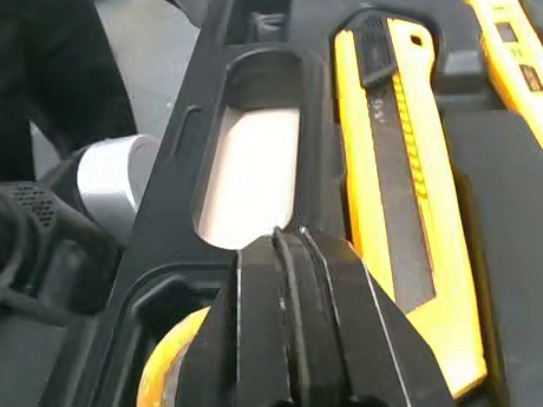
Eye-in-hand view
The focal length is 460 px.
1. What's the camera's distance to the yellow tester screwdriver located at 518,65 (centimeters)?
14.3 cm, roughly.
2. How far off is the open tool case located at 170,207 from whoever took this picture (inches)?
4.6 in or so.
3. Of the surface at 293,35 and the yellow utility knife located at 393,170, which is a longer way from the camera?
Farther: the surface at 293,35
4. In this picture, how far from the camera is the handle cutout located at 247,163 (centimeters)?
Around 14.3 cm.
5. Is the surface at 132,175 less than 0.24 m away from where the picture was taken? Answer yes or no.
no
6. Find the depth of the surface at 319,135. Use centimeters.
It's roughly 13.4 cm from the lens.
